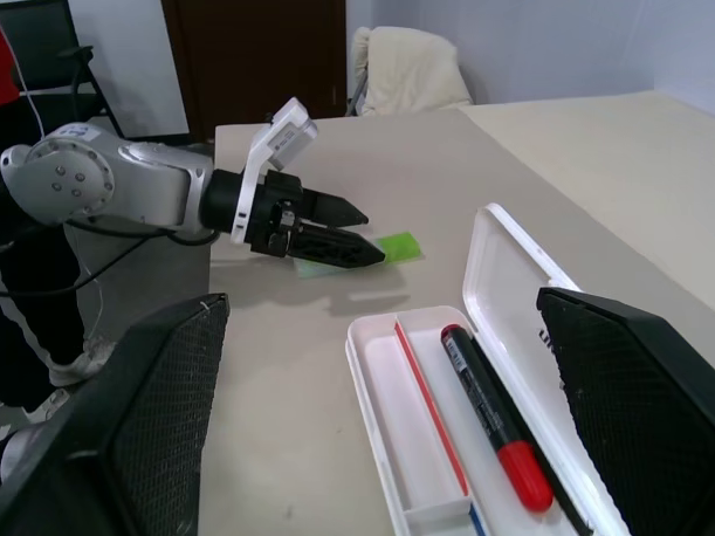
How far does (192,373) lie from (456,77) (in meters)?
1.265

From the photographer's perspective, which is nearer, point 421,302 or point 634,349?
point 634,349

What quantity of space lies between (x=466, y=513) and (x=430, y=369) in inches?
3.76

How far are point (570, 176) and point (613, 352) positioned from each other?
0.519 meters

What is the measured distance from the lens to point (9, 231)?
0.322m

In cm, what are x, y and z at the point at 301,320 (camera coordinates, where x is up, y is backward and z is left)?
(-3.9, -34.6, 4.2)

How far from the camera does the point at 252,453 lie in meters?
0.260

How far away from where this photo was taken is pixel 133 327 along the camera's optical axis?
0.073 meters

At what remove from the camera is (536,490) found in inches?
9.09

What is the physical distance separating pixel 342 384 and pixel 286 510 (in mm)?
86

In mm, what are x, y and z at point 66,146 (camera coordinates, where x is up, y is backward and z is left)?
(80, -297, 192)

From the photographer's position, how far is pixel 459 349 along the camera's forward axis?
0.990 ft

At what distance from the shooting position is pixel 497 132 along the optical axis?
0.651m

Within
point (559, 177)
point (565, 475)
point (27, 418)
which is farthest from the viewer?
point (27, 418)

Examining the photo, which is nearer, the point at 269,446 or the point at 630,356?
the point at 630,356

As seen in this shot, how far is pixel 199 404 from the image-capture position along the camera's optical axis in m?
0.081

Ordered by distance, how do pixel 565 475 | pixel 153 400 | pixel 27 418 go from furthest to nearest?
pixel 27 418 > pixel 565 475 > pixel 153 400

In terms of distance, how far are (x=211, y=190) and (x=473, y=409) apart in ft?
0.773

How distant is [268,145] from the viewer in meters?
0.324

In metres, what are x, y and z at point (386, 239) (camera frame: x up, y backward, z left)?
(0.026, -0.426, -0.027)

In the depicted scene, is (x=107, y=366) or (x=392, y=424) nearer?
(x=107, y=366)

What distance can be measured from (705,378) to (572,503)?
0.211 meters

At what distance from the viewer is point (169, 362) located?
0.069m
